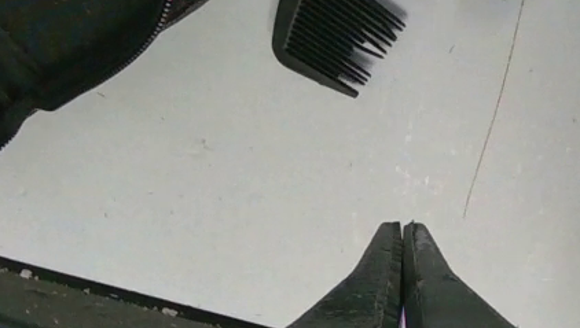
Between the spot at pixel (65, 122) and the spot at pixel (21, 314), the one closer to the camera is the spot at pixel (65, 122).
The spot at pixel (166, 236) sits 261 millimeters from the camera.
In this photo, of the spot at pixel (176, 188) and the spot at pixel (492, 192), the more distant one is the spot at pixel (176, 188).
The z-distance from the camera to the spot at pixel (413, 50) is 166 millimeters.
